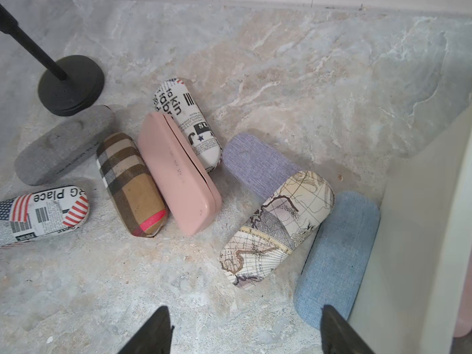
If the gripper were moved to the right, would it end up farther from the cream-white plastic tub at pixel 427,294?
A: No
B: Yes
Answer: A
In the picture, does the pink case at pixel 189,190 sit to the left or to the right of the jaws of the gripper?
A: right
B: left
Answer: B
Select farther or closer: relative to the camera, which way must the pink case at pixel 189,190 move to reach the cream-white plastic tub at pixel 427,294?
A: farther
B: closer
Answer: B
